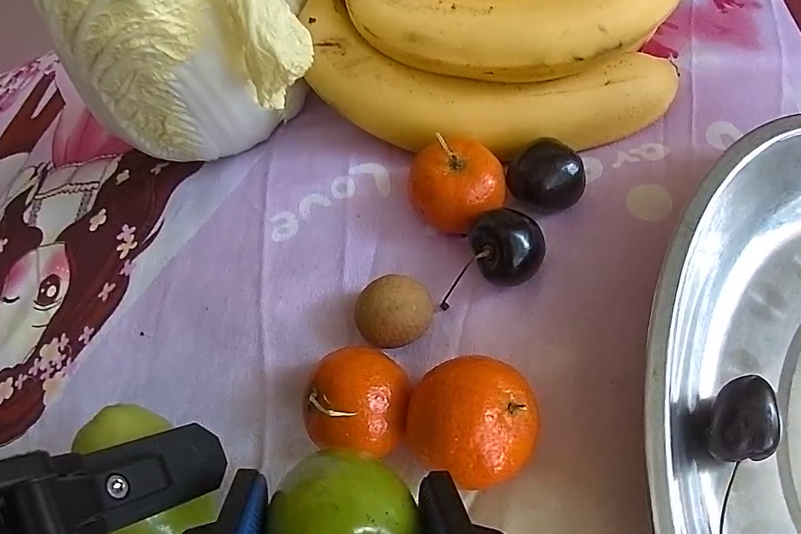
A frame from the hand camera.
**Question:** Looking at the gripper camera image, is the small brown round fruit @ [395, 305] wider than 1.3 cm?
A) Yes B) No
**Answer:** A

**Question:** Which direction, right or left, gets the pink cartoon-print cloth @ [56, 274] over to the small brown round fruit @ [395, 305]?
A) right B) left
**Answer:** A

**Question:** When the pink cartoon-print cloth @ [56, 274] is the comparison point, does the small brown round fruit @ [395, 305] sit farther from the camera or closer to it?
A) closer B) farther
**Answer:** A

